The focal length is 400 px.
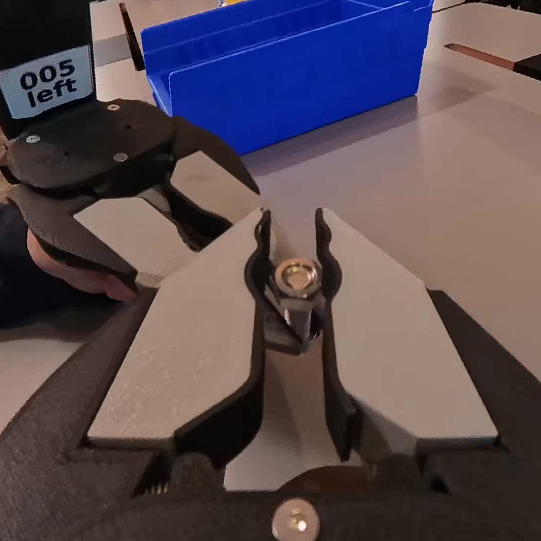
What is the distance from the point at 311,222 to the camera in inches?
12.70

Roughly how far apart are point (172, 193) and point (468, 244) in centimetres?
20.7

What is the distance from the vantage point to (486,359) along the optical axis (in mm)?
76

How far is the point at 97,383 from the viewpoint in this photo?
75 millimetres

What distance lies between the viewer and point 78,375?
7.6cm

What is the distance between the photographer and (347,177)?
35.8 centimetres

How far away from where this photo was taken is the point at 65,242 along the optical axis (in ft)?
0.510

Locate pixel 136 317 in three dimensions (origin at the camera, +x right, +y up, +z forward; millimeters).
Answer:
(-29, -10, 89)

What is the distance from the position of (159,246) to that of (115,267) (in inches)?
0.68

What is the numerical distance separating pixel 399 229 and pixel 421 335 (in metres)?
0.229

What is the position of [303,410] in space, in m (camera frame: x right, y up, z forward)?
(0.018, -0.073, 0.215)

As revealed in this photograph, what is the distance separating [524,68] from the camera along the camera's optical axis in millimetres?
451

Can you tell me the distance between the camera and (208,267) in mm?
103

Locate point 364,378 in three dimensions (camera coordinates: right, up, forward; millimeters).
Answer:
(17, -20, 74)

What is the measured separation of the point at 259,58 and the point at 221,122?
0.069 metres

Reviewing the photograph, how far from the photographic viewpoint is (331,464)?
19.4 cm
